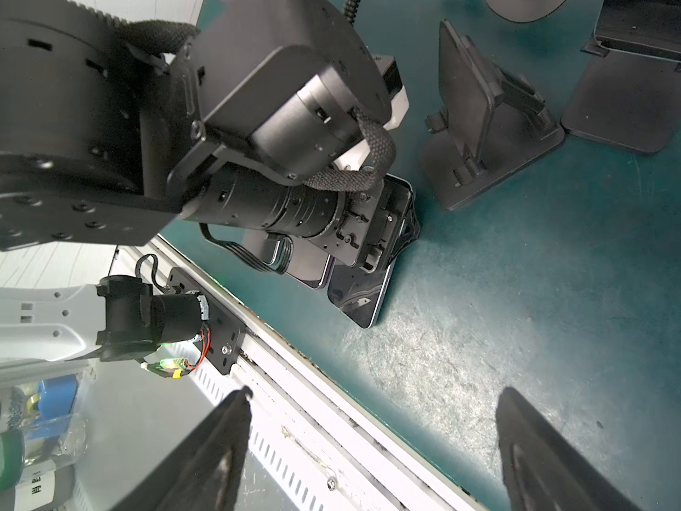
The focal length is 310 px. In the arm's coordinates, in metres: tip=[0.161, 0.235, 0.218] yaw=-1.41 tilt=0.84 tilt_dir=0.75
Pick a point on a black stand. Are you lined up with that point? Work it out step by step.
Black stand: at (466, 102)
Where the gripper would land, going straight down: (497, 333)
Error right in the picture ~ 0.011 m (as if seen from straight overhead; perspective puts the point's pixel left of the landing spot)
Error up in the picture ~ 0.145 m
Picture right, in the arm's axes = (cos(yaw), sin(yaw)) = (cos(-1.41), sin(-1.41)) = (0.160, -0.987)
Picture up, in the arm's axes = (-sin(yaw), cos(yaw)) = (0.987, 0.160)
Move = error right * picture right + error up * picture up = 0.011 * (0.160, -0.987) + 0.145 * (0.987, 0.160) = (0.145, 0.012) m
Goal = tip + move = (0.161, 0.235) + (0.145, 0.012) = (0.306, 0.247) m
Distance to move = sqrt(0.145**2 + 0.012**2) = 0.145 m
Lined up (within 0.02 m)? 0.145 >= 0.02, so no
